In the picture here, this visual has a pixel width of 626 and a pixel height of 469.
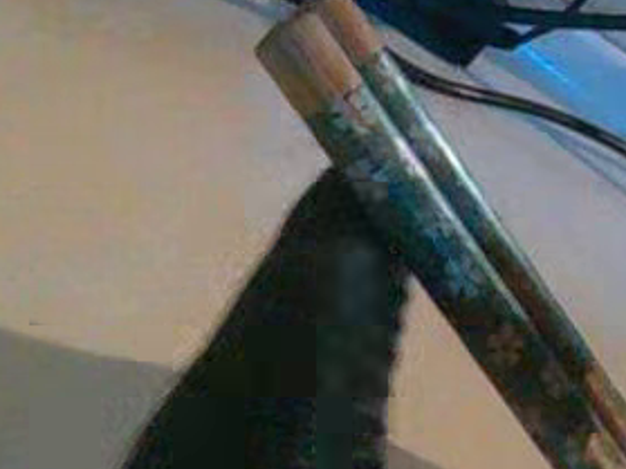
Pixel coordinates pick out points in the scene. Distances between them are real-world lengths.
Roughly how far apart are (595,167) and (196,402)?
13.59 inches

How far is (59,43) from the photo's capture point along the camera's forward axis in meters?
0.237

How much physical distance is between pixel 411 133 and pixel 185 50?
0.616ft

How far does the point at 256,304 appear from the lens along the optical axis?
78 millimetres

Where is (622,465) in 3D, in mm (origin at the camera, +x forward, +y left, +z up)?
(108, -38, -29)

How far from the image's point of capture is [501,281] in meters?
0.099

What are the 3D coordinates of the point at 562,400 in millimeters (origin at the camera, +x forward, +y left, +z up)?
(104, -29, -20)

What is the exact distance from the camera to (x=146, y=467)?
6.6cm

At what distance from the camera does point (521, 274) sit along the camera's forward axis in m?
0.101

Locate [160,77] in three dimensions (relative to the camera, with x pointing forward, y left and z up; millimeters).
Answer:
(251, 41, 43)

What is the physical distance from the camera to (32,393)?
0.165 m

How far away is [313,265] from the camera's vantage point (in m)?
0.082

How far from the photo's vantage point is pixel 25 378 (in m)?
0.166

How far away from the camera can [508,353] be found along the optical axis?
0.101 meters
